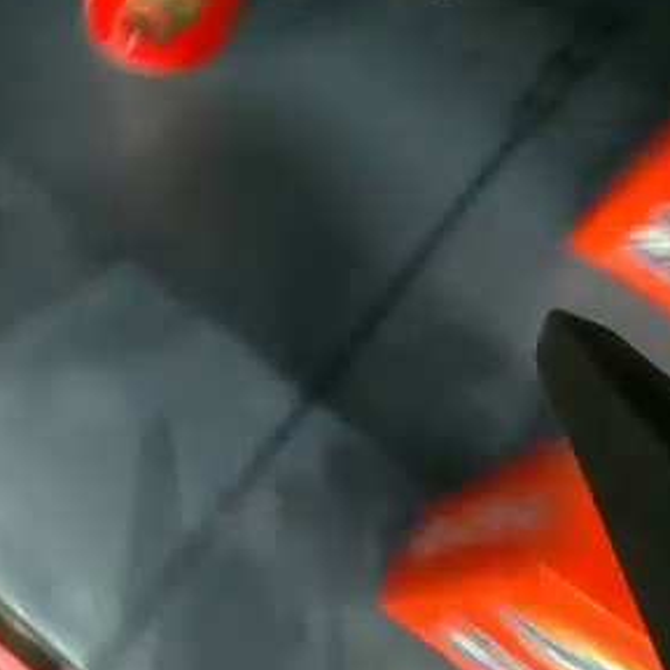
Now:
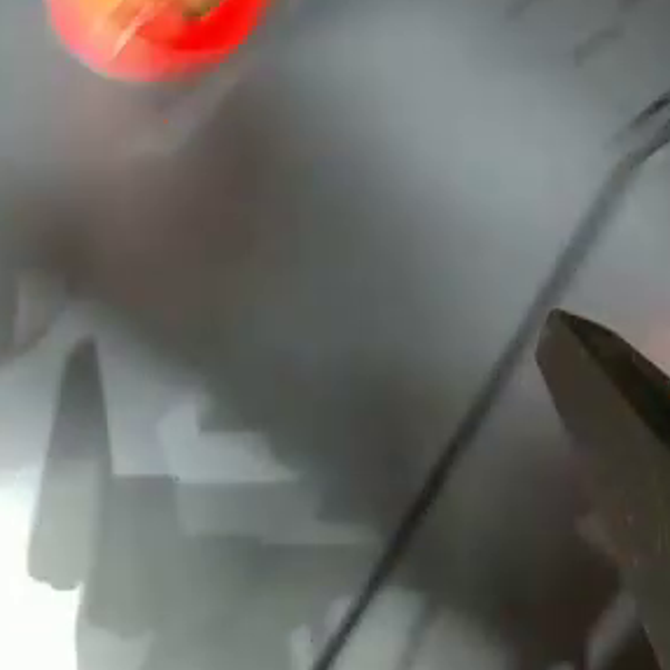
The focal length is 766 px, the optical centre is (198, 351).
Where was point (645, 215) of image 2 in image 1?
[516, 182]
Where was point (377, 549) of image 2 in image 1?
[291, 402]
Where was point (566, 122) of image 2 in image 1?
[458, 114]
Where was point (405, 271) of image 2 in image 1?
[327, 214]
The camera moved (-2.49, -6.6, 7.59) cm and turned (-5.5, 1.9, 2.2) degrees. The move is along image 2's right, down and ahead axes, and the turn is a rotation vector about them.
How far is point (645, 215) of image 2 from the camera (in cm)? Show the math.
Match in image 1: (516, 182)
Lens distortion: small
With the camera's turn undone = (516, 182) rotated by (5.5, -1.9, -2.2) degrees = (487, 94)
Disparity in x = 487 − 645 = -158 px
Pixels from centre = 487 − 198 = 289 px
Depth = (focal length × move right − pixels from centre × move ahead) ÷ disparity = (766 × (-2.49) − 289 × 7.59) ÷ (-158) = (-1907.34 − 2193.51) ÷ (-158) = -4100.85 ÷ (-158) = 26.0 cm
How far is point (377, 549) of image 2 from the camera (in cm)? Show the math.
Match in image 1: (291, 402)
Lens distortion: small
With the camera's turn undone = (291, 402) rotated by (5.5, -1.9, -2.2) degrees = (266, 325)
Disparity in y = 325 − 549 = -224 px
Pixels from centre = 325 − 351 = -26 px
Depth = (focal length × move down − pixels from centre × move ahead) ÷ disparity = (766 × (-6.6) − (-26) × 7.59) ÷ (-224) = (-5055.6 − (-197.34)) ÷ (-224) = -4858.26 ÷ (-224) = 21.7 cm
